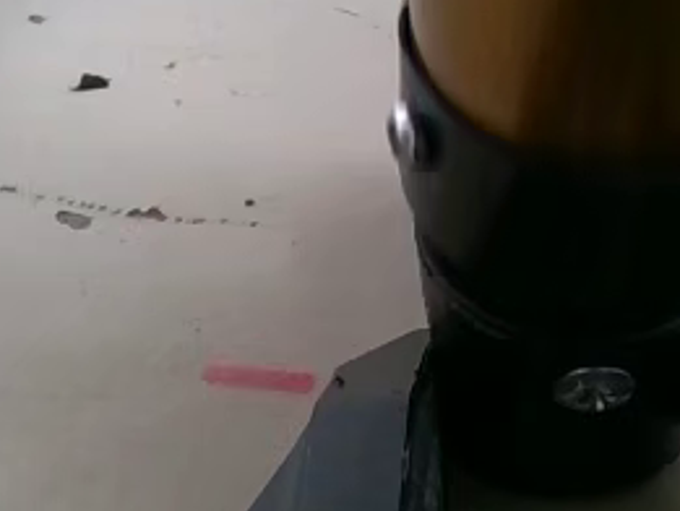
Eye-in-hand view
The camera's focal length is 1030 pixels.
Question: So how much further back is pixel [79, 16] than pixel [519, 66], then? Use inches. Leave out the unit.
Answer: 3.4

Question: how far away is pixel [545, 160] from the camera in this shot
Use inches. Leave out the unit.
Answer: 2.6

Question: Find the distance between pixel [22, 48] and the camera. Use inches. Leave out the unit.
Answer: 5.7

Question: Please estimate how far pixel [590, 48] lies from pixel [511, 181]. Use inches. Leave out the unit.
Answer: 0.4

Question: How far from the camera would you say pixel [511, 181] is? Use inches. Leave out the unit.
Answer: 2.6

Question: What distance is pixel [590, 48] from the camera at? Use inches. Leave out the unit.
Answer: 2.4

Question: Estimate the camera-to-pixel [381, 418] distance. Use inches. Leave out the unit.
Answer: 3.0

